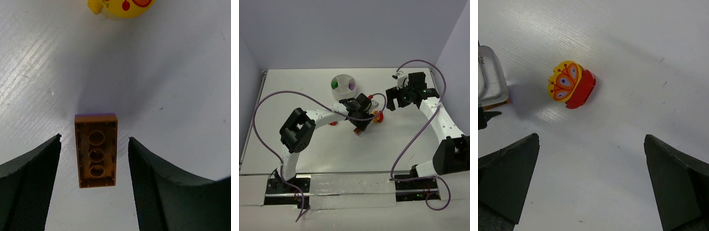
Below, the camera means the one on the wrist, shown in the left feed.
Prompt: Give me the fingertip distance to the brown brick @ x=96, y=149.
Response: 9 millimeters.

